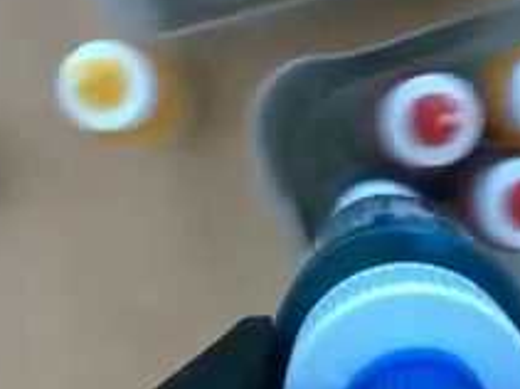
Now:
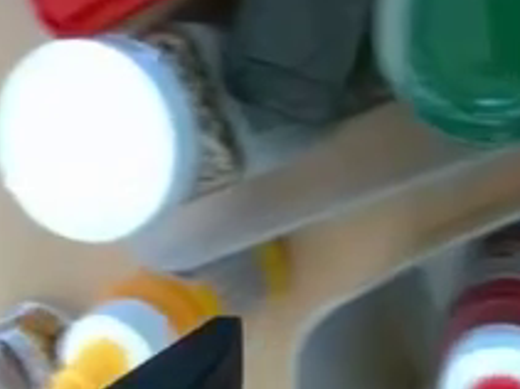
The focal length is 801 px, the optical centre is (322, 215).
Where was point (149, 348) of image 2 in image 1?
[149, 70]
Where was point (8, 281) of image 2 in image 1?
out of view
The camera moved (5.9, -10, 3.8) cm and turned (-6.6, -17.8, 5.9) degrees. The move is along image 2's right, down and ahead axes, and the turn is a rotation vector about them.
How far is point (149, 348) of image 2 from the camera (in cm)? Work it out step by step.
Match in image 1: (149, 70)
Lens distortion: small
With the camera's turn undone = (149, 70) rotated by (6.6, 17.8, -5.9) degrees = (380, -18)
Disparity in y = -18 - 348 = -366 px
Pixels from centre = -18 - 215 = -233 px
Depth = (focal length * move down - pixels from centre * move ahead) / disparity = (801 * (-10) - (-233) * 3.8) / (-366) = (-8010 - (-885.4)) / (-366) = -7124.6 / (-366) = 19.5 cm
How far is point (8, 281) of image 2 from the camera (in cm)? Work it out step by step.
Match in image 1: out of view, so can't triangulate
Depth by eye: about 32.0 cm
